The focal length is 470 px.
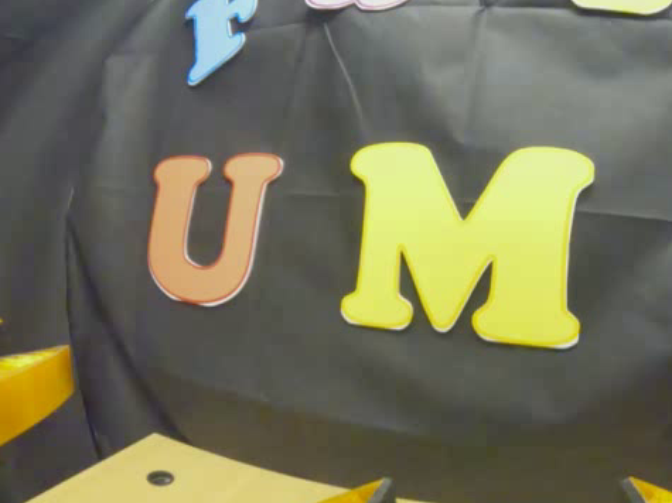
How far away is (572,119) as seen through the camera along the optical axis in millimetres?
555

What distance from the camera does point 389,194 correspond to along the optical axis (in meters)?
0.66

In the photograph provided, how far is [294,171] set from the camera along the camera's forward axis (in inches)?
28.90

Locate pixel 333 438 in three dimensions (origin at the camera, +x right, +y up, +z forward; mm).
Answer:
(-25, -340, 691)

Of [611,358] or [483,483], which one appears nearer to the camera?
[611,358]

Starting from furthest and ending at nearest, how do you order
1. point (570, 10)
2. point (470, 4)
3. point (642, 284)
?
point (470, 4)
point (570, 10)
point (642, 284)

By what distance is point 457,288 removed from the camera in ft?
1.98

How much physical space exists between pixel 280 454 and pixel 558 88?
0.82 meters

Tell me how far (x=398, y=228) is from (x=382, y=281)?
0.296 feet

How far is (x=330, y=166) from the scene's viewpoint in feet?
2.33

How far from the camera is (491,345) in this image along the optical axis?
1.918 feet

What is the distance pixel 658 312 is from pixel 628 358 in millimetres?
83

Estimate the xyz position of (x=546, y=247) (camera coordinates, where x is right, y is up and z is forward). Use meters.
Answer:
(0.277, 0.008, 0.552)

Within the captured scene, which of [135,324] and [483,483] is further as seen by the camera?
[135,324]

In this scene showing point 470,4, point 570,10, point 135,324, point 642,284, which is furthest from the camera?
point 135,324

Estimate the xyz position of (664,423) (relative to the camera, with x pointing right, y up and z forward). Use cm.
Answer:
(44.8, -28.3, 47.4)

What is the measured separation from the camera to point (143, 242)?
2.829 ft

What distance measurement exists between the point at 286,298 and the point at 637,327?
1.726 feet

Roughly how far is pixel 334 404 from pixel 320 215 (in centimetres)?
33.2

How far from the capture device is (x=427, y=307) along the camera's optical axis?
2.046ft

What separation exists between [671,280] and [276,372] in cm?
62.2

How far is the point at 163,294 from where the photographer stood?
0.83 meters

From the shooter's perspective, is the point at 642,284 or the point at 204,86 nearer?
the point at 642,284
